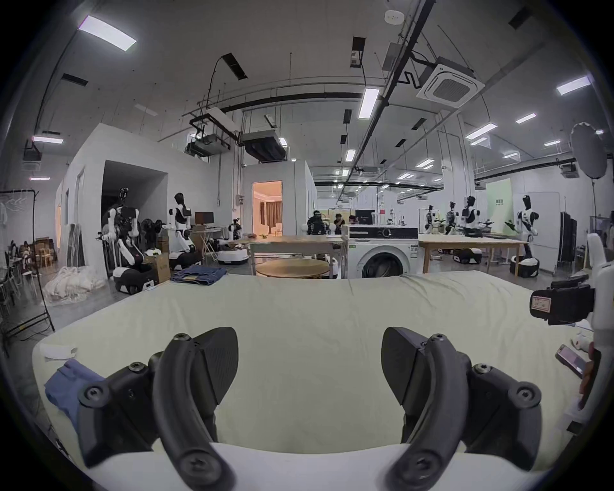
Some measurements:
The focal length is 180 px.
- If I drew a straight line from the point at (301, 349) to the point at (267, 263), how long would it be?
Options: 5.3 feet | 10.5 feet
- 5.3 feet
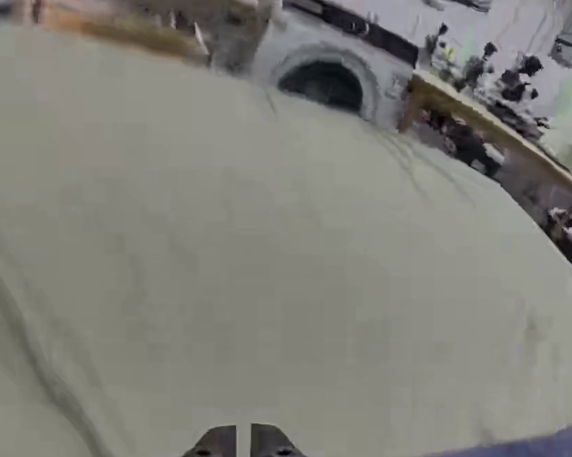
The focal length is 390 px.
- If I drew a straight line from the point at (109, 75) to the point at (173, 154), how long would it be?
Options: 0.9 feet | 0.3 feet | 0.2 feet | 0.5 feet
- 0.9 feet
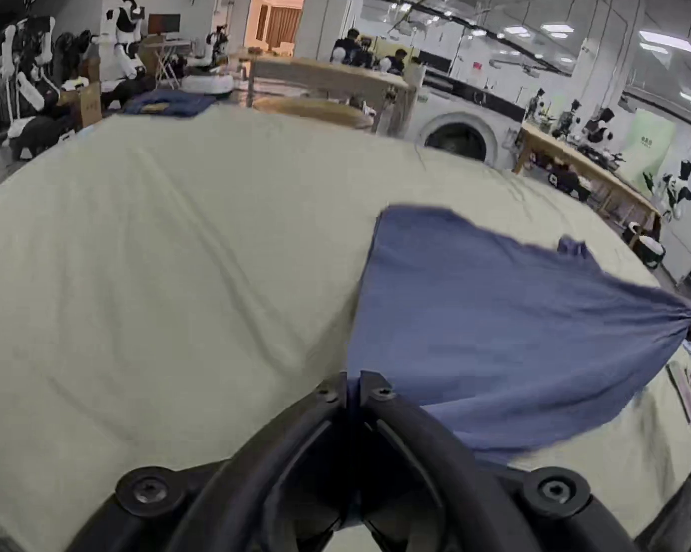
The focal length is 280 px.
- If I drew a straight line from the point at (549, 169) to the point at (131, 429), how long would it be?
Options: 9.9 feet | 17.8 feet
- 17.8 feet
